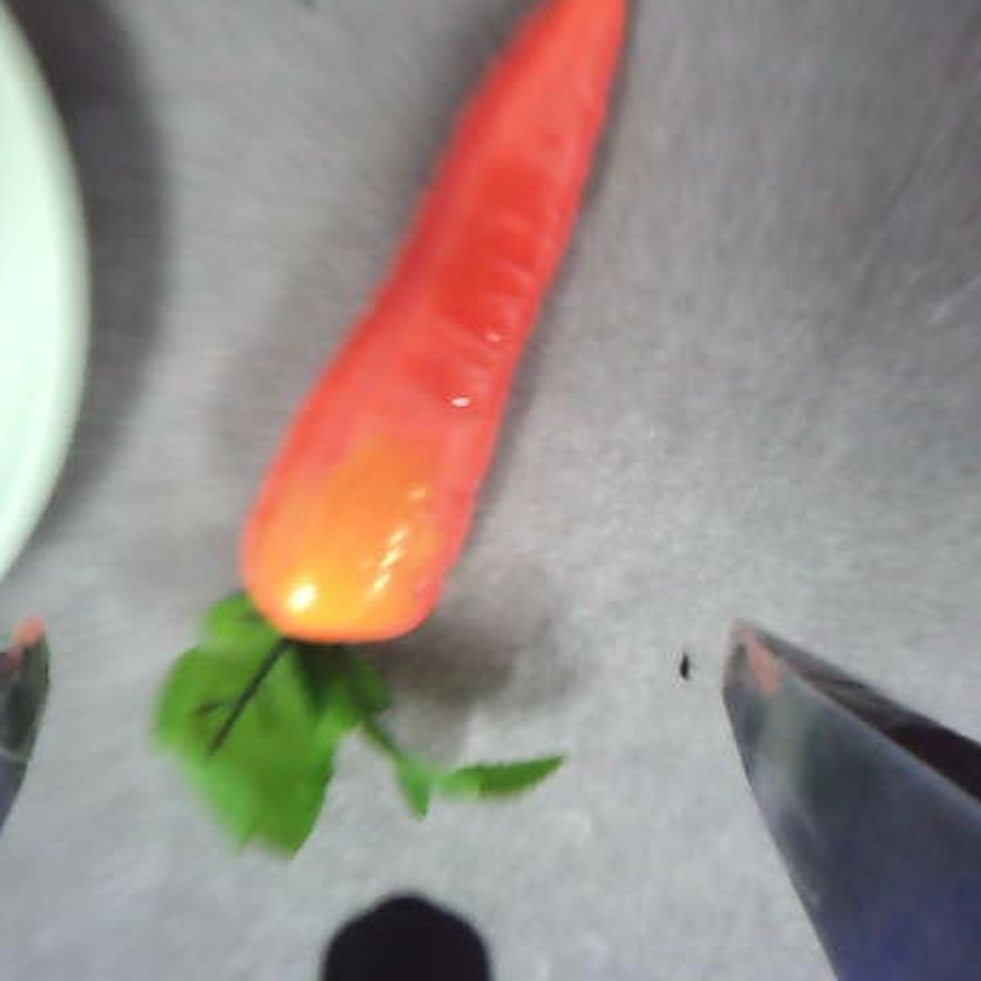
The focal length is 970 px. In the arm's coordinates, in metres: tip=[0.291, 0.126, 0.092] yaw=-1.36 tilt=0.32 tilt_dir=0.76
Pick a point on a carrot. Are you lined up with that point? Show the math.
Carrot: pixel (361, 515)
Spot straight below the gripper: (436, 568)
Offset right in the image: about -0.014 m
Offset up in the image: about 0.010 m
Image right, in the arm's axes = (cos(yaw), sin(yaw)) = (cos(-1.36), sin(-1.36)) = (0.209, -0.978)
Image up, in the arm's axes = (-sin(yaw), cos(yaw)) = (0.978, 0.209)
Move = offset right * image right + offset up * image up = -0.014 * (0.209, -0.978) + 0.010 * (0.978, 0.209) = (0.007, 0.016) m
Goal = tip + move = (0.291, 0.126) + (0.007, 0.016) = (0.298, 0.142) m
Length of the move = sqrt(0.007^2 + 0.016^2) = 0.017 m
Lined up (within 0.02 m)? 0.017 < 0.02, so yes
